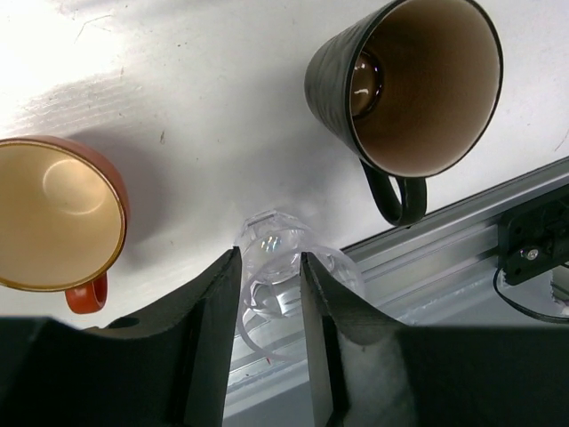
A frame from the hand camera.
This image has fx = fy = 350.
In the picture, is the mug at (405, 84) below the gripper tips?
no

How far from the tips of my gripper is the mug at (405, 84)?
~11.6 cm

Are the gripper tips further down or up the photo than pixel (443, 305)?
up

